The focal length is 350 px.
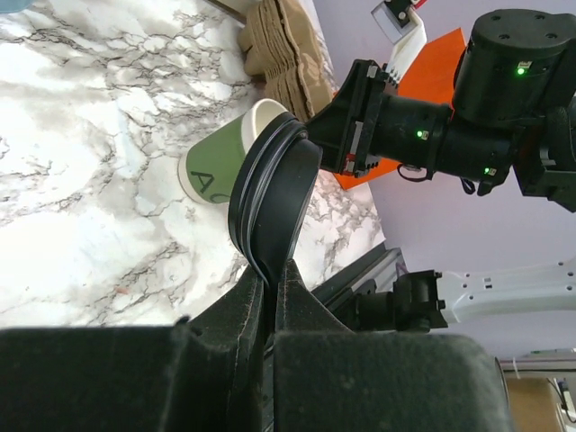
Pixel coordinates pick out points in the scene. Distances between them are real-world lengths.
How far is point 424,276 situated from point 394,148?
11.13 inches

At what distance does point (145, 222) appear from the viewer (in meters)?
0.316

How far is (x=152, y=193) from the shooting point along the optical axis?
0.330 m

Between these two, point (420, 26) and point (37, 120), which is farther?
point (420, 26)

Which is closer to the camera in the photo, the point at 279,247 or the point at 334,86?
the point at 279,247

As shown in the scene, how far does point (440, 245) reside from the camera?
80.9cm

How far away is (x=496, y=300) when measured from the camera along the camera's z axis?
45.4cm

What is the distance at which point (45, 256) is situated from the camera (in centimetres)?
24.4

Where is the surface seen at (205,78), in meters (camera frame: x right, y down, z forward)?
(-0.104, -0.174, 0.432)

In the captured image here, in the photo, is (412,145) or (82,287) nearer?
(82,287)

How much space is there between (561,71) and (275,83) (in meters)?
0.311

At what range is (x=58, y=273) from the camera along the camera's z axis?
249 mm

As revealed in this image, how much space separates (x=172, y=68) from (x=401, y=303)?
1.436 ft

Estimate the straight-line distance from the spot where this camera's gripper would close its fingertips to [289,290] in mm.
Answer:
46

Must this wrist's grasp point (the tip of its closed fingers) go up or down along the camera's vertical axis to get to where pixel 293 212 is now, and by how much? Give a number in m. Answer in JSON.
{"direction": "up", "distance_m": 0.021}

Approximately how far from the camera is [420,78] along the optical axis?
1.952 ft

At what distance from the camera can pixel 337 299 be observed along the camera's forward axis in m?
0.564

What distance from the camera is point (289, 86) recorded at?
0.440m

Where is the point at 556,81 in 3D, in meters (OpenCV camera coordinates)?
(0.178, -0.093, 0.234)

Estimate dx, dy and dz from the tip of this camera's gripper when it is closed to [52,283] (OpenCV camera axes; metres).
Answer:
(-0.160, 0.025, 0.095)

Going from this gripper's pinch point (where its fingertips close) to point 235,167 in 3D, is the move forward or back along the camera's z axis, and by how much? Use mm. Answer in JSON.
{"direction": "forward", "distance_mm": 162}

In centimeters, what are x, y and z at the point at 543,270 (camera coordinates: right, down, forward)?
(32.3, 6.4, 44.6)

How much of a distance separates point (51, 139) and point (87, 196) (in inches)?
1.92

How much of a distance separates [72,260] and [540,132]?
1.180 feet

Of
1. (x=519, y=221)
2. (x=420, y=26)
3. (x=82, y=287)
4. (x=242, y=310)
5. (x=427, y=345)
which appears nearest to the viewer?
(x=427, y=345)

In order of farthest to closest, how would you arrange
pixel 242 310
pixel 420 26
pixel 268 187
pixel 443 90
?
pixel 443 90
pixel 420 26
pixel 268 187
pixel 242 310

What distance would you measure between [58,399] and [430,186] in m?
0.834
